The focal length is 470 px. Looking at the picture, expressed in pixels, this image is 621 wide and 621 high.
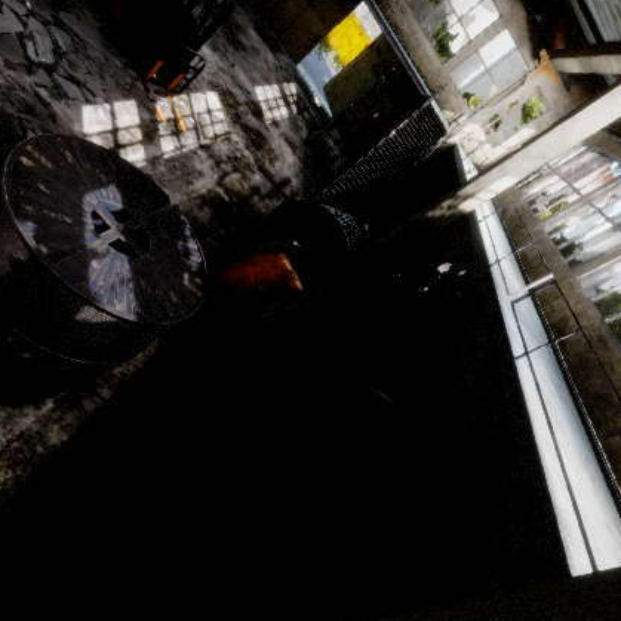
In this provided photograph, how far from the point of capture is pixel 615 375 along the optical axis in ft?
23.6

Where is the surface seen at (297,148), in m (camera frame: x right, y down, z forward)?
(-0.43, -5.30, 16.31)

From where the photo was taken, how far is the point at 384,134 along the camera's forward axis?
801 inches

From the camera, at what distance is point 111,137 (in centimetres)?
839

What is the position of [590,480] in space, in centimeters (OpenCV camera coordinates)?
(298, 183, 491)

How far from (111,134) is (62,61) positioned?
1375 millimetres

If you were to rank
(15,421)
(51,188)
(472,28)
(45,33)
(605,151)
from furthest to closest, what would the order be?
(472,28) → (605,151) → (45,33) → (15,421) → (51,188)

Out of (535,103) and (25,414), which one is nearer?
(25,414)

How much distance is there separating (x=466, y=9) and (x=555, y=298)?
65.3 m

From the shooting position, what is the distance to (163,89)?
10723 millimetres

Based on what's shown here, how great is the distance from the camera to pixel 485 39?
65.1 feet

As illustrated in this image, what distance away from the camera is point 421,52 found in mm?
20519

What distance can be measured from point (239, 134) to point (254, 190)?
2.07m

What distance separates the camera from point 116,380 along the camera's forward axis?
5.85 metres

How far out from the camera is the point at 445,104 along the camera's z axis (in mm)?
21097

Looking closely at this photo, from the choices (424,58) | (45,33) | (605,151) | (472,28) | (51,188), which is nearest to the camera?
(51,188)

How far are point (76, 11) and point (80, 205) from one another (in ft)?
24.4

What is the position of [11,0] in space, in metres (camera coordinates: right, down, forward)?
(-4.58, -4.69, 7.65)

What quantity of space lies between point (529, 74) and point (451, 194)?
10.4m

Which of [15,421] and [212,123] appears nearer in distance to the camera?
[15,421]

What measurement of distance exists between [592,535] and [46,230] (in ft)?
16.4

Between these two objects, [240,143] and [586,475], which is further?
[240,143]

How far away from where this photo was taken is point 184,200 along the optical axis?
9.19 metres
